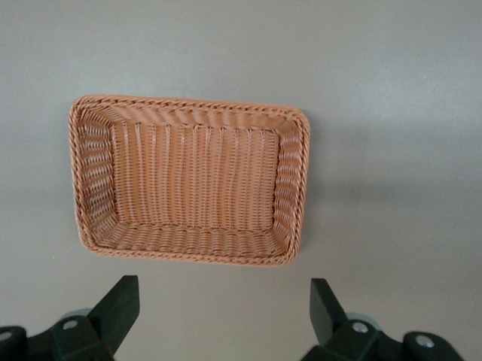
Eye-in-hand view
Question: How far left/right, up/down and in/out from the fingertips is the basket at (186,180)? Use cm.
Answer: left 8.6; up 4.0; forward 33.0

